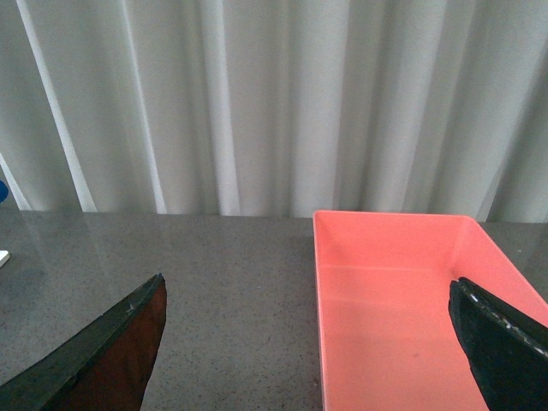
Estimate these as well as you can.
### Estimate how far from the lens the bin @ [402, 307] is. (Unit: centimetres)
approx. 48.8 cm

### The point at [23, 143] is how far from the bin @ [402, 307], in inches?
approx. 30.5 in

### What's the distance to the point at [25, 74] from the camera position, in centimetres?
approx. 63.4 cm

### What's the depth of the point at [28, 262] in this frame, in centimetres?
approx. 59.9 cm

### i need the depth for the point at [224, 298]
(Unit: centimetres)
approx. 51.4 cm

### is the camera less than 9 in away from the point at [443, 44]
no

